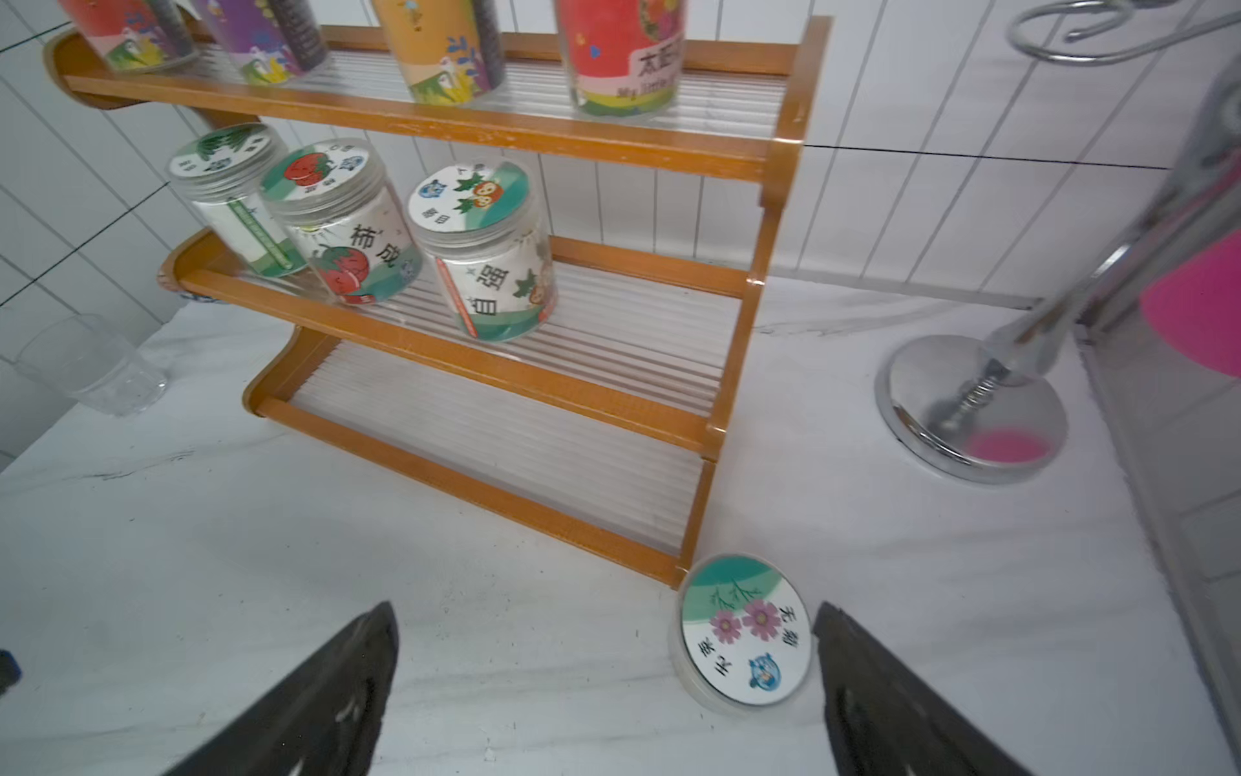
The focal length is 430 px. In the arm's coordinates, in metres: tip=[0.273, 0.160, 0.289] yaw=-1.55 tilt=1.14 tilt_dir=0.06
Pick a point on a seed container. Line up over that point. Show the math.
Seed container: at (743, 632)
Going straight down, the gripper lands at: (636, 723)
Error right in the picture ≈ 0.067 m
Error up in the picture ≈ 0.037 m
Picture right, in the arm's axes = (cos(yaw), sin(yaw)) = (cos(-1.55), sin(-1.55)) = (0.021, -1.000)
Picture up, in the arm's axes = (-sin(yaw), cos(yaw)) = (1.000, 0.021)
Move = error right × picture right + error up × picture up = 0.067 × (0.021, -1.000) + 0.037 × (1.000, 0.021) = (0.038, -0.066) m
Goal = tip + move = (0.273, 0.160) + (0.038, -0.066) = (0.311, 0.094) m
Length of the move = √(0.038² + (-0.066)²) = 0.076 m
Already lined up (within 0.02 m)? 0.076 ≥ 0.02, so no
